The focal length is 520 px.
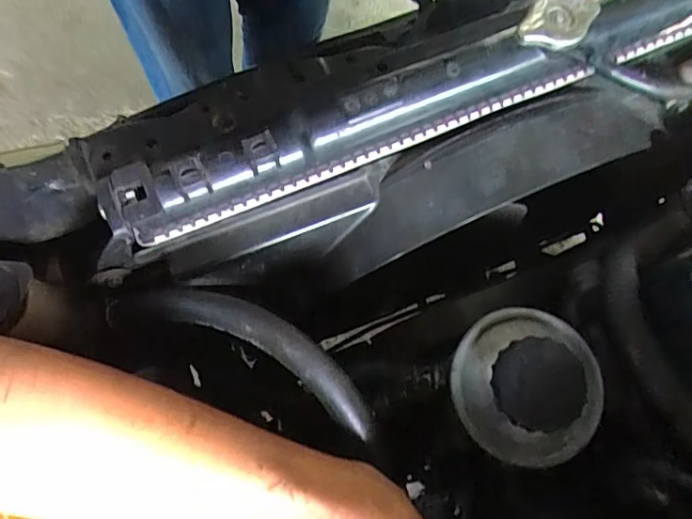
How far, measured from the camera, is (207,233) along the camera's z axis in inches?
15.64

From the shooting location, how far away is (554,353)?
32.9 cm

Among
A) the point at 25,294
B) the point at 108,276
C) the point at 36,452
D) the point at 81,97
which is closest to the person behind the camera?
the point at 36,452

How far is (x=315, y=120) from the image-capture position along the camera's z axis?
0.378m

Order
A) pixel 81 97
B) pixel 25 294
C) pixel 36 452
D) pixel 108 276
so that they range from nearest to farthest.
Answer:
1. pixel 36 452
2. pixel 25 294
3. pixel 108 276
4. pixel 81 97

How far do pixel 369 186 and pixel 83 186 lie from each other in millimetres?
221

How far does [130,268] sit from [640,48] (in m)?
0.456

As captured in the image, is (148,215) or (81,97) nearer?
(148,215)

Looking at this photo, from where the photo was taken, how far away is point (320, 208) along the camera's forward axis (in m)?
0.414

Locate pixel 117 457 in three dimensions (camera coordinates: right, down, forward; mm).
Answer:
(-119, 103, 272)

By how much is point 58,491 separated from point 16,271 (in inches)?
5.97

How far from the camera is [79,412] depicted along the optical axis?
267 millimetres

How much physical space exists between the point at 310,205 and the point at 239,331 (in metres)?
0.124

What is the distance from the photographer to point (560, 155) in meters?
0.406

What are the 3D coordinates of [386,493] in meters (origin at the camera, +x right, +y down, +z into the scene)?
(0.023, 0.131, 0.294)

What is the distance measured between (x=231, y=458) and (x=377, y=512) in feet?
0.273

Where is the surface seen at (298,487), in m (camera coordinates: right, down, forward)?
(-0.025, 0.120, 0.276)

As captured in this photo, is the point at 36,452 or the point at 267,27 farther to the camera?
the point at 267,27

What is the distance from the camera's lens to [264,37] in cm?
115.5

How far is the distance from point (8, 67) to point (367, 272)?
1.521 m

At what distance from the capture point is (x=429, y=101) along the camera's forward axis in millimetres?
393

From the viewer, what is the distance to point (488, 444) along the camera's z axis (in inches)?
13.31

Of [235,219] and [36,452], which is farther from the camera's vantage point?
[235,219]
